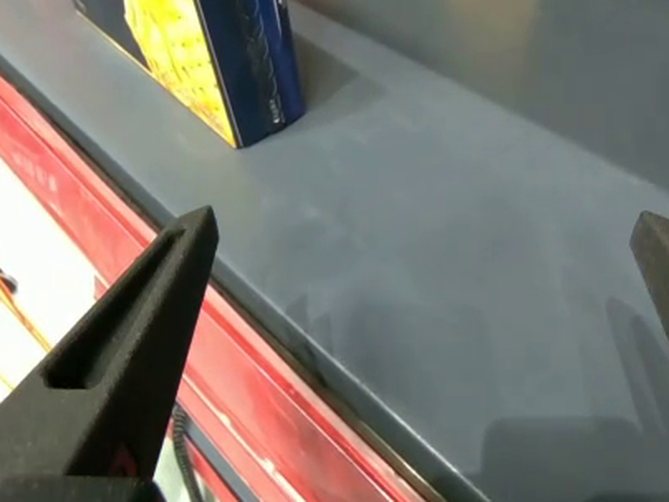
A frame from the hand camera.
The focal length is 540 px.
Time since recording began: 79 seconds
What's the depth of the point at 174,5 in this frame (cm)? Return JSON. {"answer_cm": 20.6}
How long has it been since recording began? 79 seconds
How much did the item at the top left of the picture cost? Can't tell from the photo
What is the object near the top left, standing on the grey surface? A dark blue and yellow box
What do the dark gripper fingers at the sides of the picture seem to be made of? Black plastic
Are the camera and the dark blue box at pixel 202,28 more than 10 centimetres apart? Return JSON. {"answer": true}
